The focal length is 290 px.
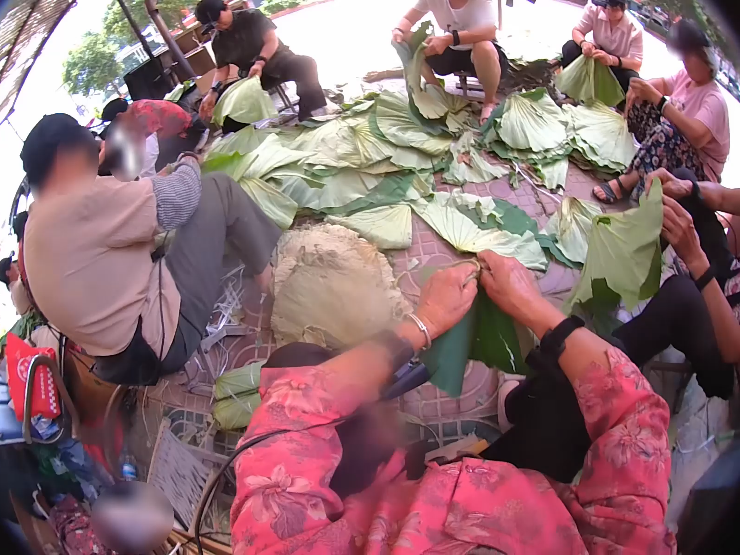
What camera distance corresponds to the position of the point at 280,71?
1.192 meters

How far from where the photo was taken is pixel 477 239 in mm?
869

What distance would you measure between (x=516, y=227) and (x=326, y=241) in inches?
24.67

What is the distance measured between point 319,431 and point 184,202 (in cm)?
54.6

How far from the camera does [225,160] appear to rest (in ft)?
2.520

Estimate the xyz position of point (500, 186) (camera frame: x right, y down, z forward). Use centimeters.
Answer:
(49.5, -33.4, 95.0)

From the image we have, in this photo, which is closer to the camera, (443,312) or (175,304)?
(443,312)

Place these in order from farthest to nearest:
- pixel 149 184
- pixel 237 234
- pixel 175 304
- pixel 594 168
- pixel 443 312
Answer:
pixel 594 168 > pixel 237 234 > pixel 175 304 > pixel 149 184 > pixel 443 312

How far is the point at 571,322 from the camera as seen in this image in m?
0.295

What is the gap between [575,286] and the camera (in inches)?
24.22

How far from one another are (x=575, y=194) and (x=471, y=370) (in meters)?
0.781

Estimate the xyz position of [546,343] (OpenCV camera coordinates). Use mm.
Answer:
(231, 88, 314)

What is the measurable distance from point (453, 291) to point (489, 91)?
1.172 metres

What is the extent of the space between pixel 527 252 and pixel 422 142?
1.839 ft

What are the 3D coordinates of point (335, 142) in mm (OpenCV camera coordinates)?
(-134, -543, 1052)

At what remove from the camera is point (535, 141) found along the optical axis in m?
0.914

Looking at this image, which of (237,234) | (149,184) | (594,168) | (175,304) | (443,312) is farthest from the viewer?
(594,168)

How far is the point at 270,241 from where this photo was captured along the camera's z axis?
0.805m

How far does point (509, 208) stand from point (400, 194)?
397 millimetres

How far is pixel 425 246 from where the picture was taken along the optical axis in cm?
91.1

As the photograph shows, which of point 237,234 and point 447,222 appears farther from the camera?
point 447,222

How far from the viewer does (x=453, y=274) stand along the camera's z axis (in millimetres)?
365
